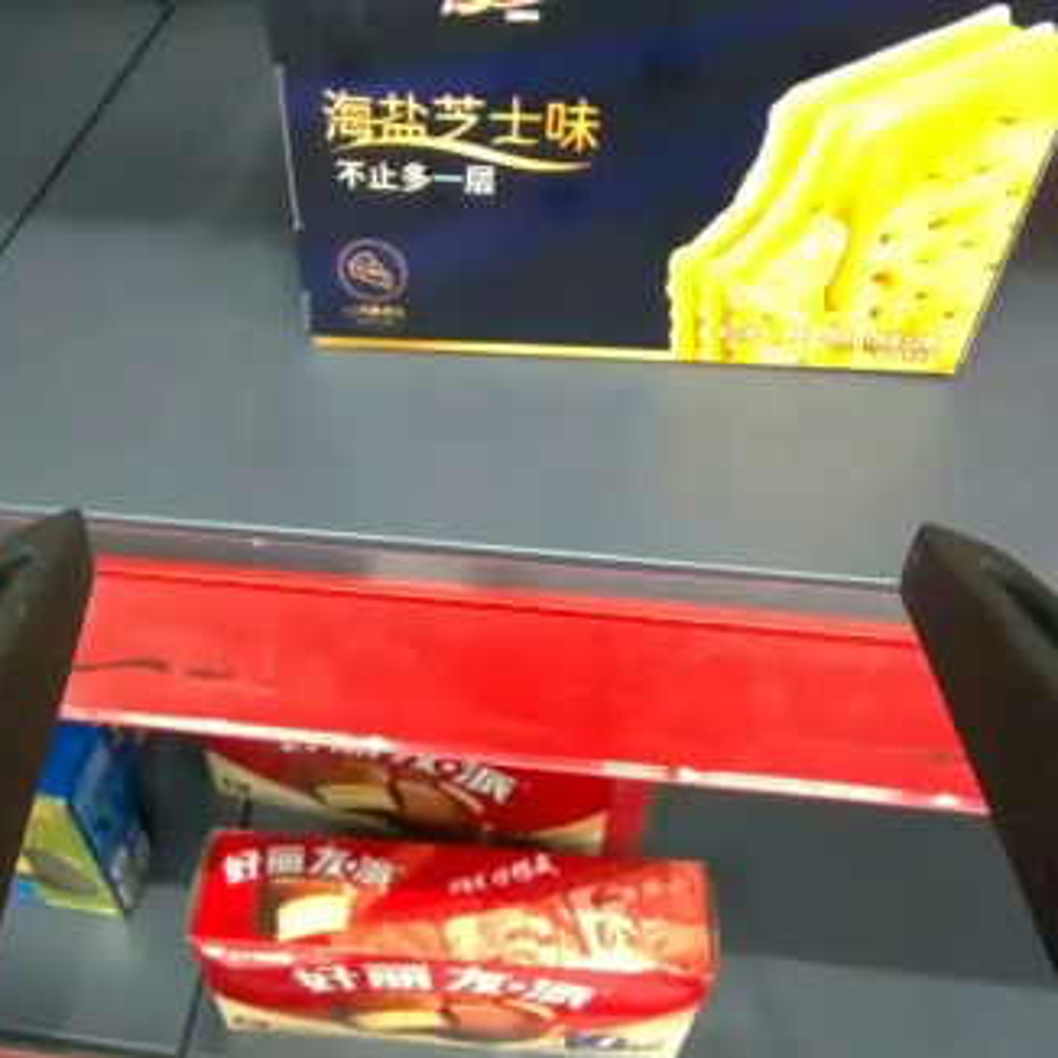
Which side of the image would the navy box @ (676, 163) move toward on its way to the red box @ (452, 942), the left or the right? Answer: left
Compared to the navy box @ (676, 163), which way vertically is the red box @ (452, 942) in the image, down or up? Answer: down
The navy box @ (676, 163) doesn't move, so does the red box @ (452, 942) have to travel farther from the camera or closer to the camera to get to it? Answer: closer
